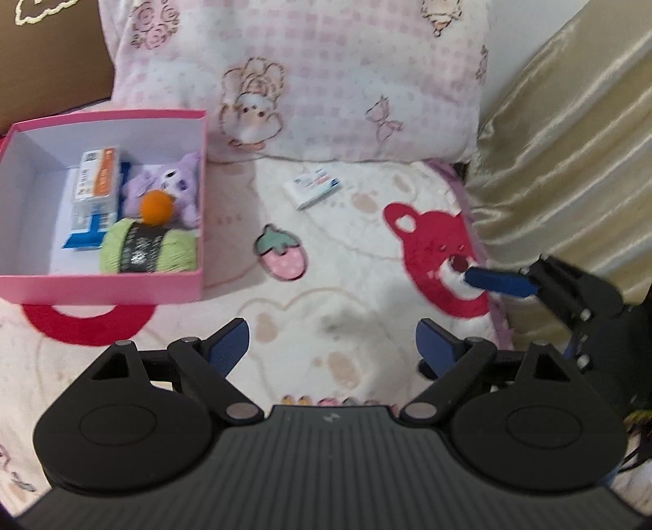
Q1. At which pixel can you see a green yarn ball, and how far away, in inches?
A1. (149, 247), 10.4 in

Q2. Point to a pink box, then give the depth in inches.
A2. (98, 288), 8.9 in

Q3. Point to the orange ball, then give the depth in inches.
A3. (157, 206), 11.8 in

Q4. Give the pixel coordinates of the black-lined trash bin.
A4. I can't see the black-lined trash bin here.

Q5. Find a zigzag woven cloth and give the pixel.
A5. I can't answer that: there isn't a zigzag woven cloth in the photo.

